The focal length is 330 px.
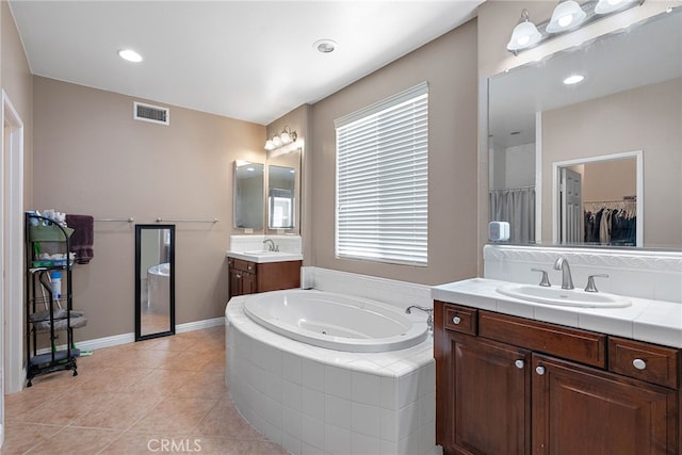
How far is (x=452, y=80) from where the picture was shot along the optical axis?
7.64 feet

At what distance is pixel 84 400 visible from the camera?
2.37m

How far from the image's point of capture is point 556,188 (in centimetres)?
180

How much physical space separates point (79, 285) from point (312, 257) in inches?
90.4

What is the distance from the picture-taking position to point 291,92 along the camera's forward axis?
3383 millimetres

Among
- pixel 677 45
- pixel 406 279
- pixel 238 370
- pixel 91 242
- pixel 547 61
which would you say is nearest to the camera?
pixel 677 45

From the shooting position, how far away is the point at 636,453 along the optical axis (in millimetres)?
1117

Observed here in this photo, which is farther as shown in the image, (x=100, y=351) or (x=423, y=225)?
(x=100, y=351)

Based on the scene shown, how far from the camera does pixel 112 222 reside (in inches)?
135

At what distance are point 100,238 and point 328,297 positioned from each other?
7.83 ft

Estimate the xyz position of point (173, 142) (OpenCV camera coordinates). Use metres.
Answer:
(-1.91, -0.97, 3.81)

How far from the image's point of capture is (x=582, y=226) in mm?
1693

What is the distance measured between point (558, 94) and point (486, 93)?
40cm

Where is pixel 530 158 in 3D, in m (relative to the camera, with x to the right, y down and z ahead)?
(1.07, -0.39, 1.89)

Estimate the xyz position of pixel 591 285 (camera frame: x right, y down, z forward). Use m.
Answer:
(1.18, 0.27, 1.58)

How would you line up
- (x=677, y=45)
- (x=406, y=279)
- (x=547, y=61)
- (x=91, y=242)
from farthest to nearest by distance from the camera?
(x=91, y=242) > (x=406, y=279) > (x=547, y=61) > (x=677, y=45)

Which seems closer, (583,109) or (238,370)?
(583,109)

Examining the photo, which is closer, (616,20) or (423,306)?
(616,20)

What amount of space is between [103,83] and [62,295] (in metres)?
2.06

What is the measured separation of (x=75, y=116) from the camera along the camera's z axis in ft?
10.6

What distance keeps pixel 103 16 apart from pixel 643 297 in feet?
11.3

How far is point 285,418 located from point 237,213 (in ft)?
9.50

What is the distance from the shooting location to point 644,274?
1.49m
